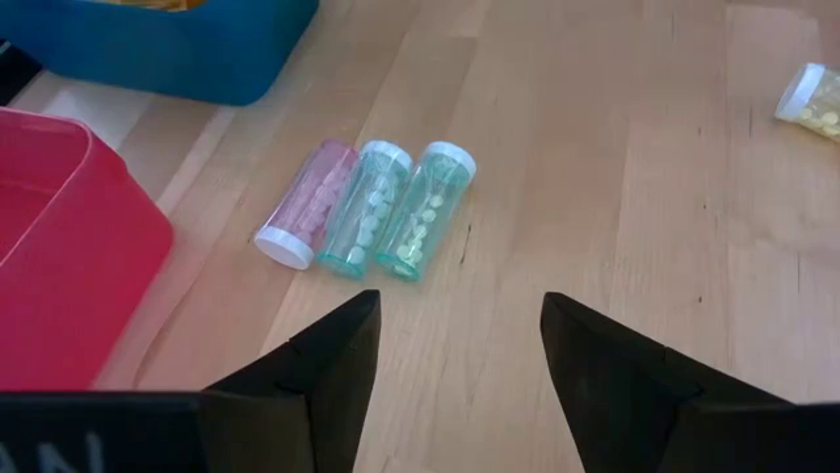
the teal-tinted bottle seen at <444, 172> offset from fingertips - 0.1 cm to the left / 1.8 cm up / 10.1 cm forward
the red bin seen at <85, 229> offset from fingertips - 14.2 cm to the left / 0.4 cm up / 5.9 cm forward
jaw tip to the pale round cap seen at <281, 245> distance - 10.7 cm
